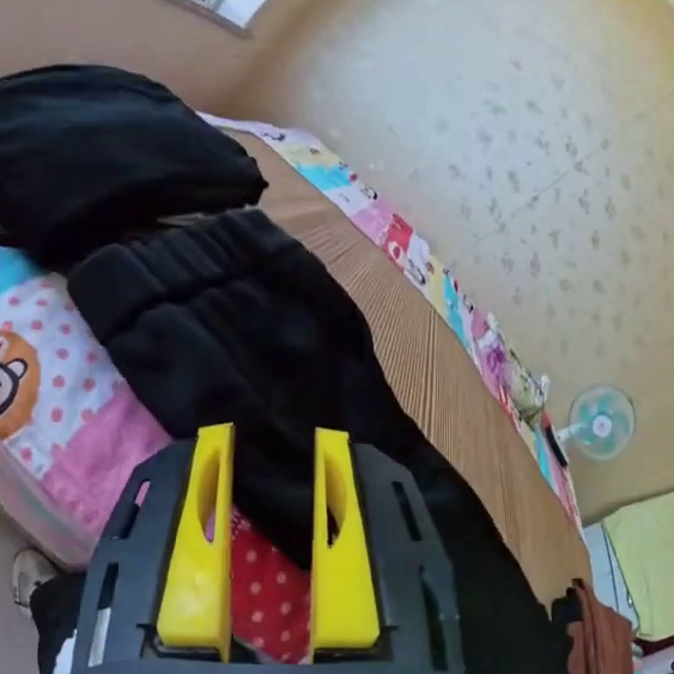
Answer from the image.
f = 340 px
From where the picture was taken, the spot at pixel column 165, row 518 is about 6.8cm away.
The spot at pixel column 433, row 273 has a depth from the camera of 129.1cm.
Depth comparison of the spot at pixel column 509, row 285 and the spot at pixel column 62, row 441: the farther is the spot at pixel column 509, row 285.
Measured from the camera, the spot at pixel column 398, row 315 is 66.5cm away.
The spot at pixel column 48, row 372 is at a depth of 15.0cm.
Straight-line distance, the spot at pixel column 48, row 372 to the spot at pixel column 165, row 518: 15.0cm.
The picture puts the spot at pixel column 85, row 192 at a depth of 19.0cm.
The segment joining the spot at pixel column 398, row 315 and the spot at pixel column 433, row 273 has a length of 70.4cm.
